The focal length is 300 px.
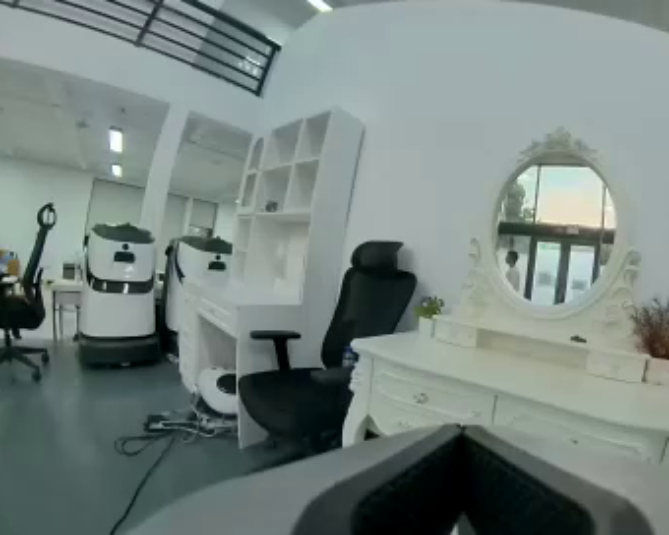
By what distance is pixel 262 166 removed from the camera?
7.189 ft

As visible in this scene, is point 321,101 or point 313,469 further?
point 321,101

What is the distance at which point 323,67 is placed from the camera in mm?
2451

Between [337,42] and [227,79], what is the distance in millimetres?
1602

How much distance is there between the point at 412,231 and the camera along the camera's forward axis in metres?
1.414

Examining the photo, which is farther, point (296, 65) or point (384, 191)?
point (296, 65)

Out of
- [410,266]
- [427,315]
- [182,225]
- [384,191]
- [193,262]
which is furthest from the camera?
[182,225]

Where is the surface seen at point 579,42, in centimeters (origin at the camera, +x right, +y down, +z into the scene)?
(91.1, -100.0, 78.3)

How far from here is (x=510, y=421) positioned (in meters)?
0.559

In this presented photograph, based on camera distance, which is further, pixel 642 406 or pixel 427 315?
pixel 427 315

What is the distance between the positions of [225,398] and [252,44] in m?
3.927

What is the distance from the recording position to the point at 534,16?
3.164 feet

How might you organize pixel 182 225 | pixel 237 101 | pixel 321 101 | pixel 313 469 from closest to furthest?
pixel 313 469 < pixel 321 101 < pixel 237 101 < pixel 182 225

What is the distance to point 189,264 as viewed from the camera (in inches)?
107.81

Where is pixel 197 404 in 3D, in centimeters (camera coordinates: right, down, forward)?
(-80.3, 73.3, 165.5)

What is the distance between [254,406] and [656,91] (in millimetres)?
1922

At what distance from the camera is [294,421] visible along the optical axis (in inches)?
39.76

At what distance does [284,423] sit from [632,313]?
1217mm

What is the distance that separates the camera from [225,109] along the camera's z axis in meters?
3.349

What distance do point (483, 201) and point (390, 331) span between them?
2.244 ft

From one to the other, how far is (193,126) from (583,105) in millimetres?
3870

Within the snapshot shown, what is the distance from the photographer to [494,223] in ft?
3.279

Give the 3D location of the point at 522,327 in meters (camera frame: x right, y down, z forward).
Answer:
(0.636, 0.215, 0.874)
